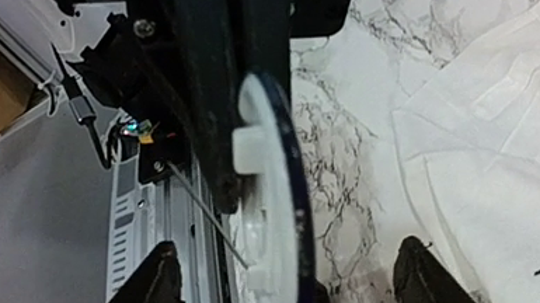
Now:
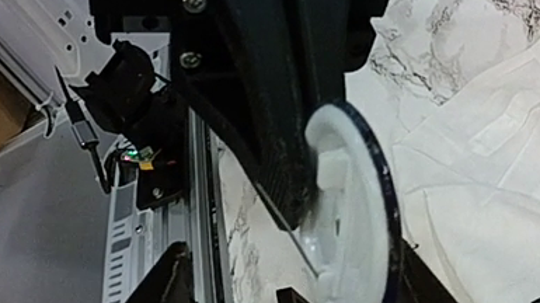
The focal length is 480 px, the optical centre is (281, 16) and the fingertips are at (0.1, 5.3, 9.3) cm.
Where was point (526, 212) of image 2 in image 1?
[530, 178]
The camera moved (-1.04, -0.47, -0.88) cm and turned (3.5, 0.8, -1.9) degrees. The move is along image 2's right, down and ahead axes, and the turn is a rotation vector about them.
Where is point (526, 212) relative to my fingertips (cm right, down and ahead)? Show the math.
Same point in image 1: (530, 178)
Lens distortion: too large to triangulate
Depth by eye ≈ 25.6 cm
Right of the camera ≈ 15.4 cm
Down from the camera ≈ 12.3 cm
From the fingertips = (right, down, depth) − fingertips = (15.4, 12.3, 25.6) − (0.1, 5.3, 9.3) = (15.3, 7.0, 16.3) cm
Would closing now pinch that exact spot? no
